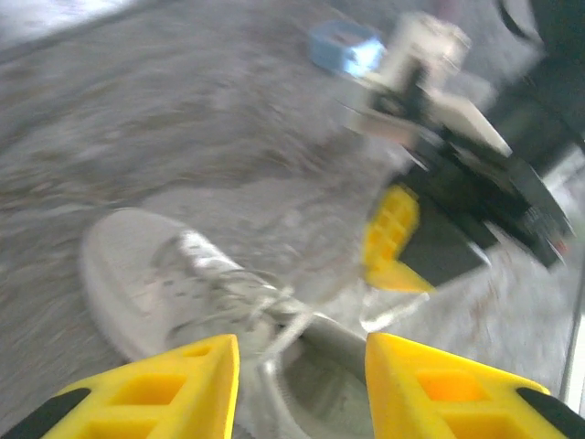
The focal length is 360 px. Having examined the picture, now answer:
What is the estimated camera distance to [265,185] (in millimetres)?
397

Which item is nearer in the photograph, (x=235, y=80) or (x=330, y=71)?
(x=235, y=80)

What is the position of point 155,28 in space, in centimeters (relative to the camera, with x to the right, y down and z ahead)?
(-21.7, -29.4, 54.6)

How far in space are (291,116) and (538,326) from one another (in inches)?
14.32

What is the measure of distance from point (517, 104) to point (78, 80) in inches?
19.27

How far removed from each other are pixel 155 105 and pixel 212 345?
0.430 metres

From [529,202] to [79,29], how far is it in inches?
24.26

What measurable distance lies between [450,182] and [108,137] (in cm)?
37.0

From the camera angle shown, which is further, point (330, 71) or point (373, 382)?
point (330, 71)

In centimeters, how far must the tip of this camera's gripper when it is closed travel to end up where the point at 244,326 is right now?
11.6

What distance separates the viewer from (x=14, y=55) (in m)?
0.464

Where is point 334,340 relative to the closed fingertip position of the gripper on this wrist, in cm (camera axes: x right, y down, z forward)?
(2.2, 3.9, 12.8)

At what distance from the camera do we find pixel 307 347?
9.14 inches

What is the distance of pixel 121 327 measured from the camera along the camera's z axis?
0.251 meters

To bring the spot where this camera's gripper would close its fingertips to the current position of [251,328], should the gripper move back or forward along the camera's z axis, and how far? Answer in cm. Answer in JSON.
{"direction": "forward", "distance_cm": 10.9}

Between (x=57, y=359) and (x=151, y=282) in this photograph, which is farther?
(x=57, y=359)

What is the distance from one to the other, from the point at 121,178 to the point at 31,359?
7.20 inches

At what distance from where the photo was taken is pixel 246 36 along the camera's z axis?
57.1 cm

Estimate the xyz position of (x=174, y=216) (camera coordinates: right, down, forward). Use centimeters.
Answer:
(-12.2, -0.4, 35.6)

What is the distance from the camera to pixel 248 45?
1.821ft

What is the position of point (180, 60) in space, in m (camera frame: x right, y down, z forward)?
(-0.165, -0.226, 0.506)

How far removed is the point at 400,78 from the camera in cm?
15.6

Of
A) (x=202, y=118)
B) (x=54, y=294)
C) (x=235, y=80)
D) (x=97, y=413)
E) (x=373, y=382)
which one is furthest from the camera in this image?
(x=235, y=80)

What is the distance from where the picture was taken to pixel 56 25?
1.648 feet

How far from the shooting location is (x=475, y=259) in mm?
201

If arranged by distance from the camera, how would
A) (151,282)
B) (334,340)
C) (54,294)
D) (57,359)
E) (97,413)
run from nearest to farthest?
1. (97,413)
2. (334,340)
3. (151,282)
4. (57,359)
5. (54,294)

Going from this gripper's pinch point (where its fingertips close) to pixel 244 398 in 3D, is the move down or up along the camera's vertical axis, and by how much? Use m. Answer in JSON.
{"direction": "down", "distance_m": 0.066}
